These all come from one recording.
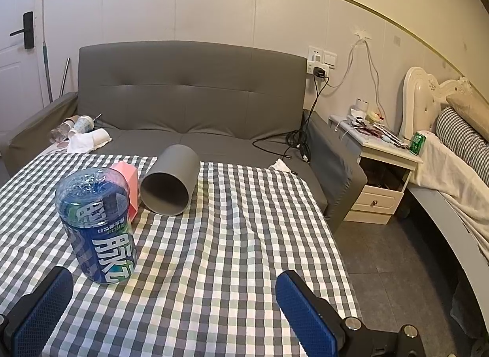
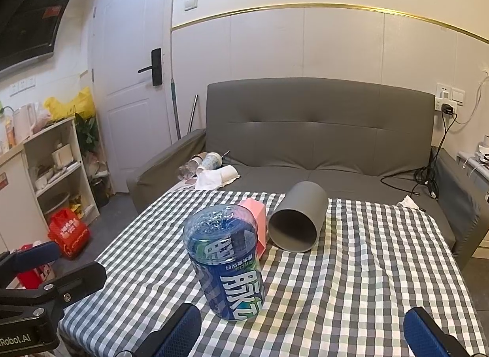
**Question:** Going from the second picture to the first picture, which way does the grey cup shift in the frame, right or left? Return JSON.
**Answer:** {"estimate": "left"}

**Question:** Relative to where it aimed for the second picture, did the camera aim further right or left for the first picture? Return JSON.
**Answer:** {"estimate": "right"}

